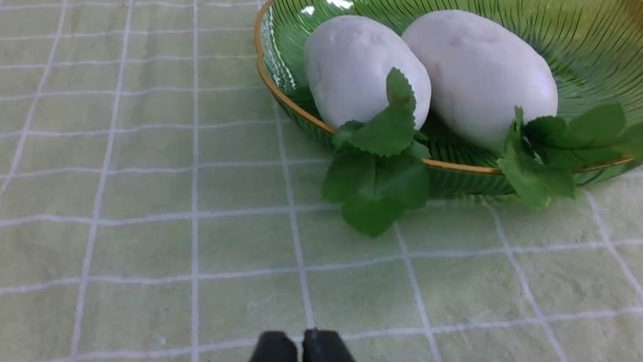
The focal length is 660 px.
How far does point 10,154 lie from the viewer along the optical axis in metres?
0.347

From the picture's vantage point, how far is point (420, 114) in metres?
0.310

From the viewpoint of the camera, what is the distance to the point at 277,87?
0.335 metres

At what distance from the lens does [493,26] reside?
353mm

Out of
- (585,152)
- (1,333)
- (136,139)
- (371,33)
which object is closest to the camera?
(1,333)

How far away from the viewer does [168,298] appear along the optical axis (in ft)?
0.896

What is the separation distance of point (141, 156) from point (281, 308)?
0.130m

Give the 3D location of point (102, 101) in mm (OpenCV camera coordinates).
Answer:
(-130, -47, 389)

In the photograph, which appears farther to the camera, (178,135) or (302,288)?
(178,135)

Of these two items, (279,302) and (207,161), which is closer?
(279,302)

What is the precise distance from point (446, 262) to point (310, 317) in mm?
69

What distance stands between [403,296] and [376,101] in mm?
87

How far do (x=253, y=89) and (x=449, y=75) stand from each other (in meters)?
0.126

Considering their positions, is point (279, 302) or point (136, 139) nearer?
point (279, 302)

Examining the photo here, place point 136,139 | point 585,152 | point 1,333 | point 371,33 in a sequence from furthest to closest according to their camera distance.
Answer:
point 136,139
point 371,33
point 585,152
point 1,333

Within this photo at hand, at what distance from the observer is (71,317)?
0.863 feet

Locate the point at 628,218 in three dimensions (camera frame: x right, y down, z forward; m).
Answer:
(0.145, 0.018, 0.322)

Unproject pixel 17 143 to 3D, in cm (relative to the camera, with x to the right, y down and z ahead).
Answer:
(-16.6, -2.0, 35.4)

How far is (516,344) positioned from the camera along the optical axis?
26.2 cm

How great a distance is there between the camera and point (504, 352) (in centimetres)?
25.9

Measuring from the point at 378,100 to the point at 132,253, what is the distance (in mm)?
131

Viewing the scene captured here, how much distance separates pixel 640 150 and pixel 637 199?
0.052 metres

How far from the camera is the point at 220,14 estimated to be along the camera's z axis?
1.588 ft
